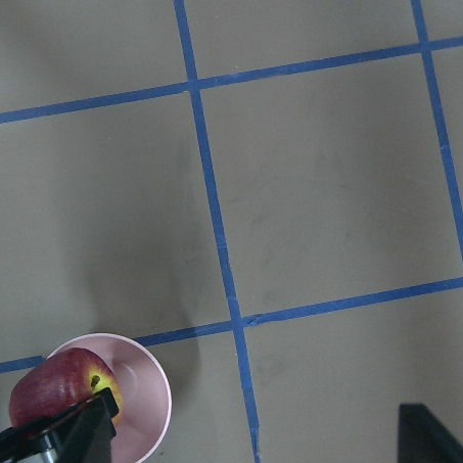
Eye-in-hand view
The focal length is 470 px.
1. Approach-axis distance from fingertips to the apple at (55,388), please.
0.182 meters.
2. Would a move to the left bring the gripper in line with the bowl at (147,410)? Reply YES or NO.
YES.
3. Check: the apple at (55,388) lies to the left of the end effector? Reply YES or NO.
YES.
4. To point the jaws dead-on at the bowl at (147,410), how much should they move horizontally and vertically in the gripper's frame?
Left 0.078 meters / down 0.124 meters.
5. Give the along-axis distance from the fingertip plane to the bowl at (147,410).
0.270 meters.
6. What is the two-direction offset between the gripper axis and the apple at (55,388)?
Left 0.132 meters / down 0.066 meters.
